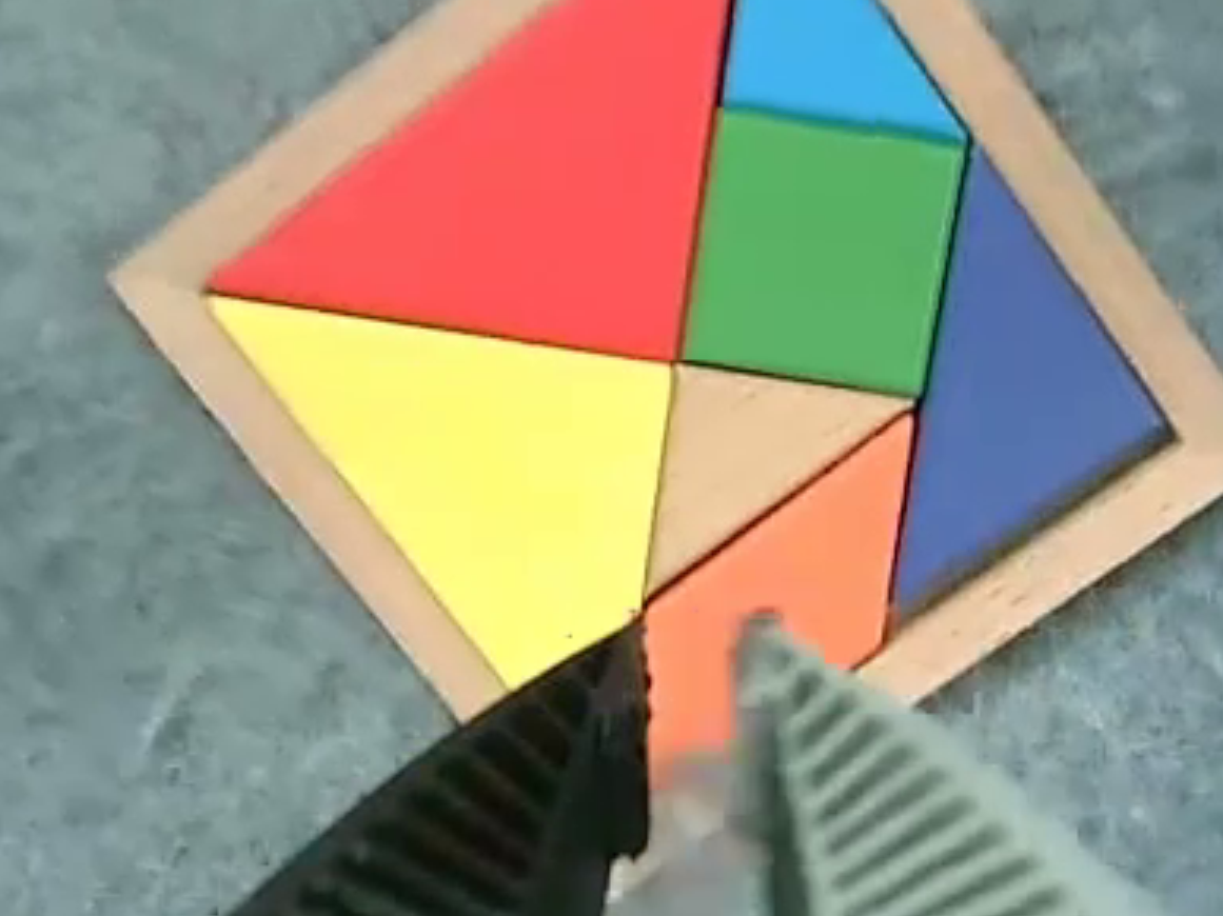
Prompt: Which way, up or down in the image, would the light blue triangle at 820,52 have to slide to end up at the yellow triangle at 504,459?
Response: Down

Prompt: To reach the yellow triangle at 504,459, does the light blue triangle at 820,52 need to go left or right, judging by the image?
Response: Left

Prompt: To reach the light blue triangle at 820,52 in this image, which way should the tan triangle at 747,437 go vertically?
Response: Up

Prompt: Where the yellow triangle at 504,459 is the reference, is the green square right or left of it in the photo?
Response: Right

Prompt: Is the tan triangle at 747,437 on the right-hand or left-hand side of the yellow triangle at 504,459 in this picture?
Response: Right

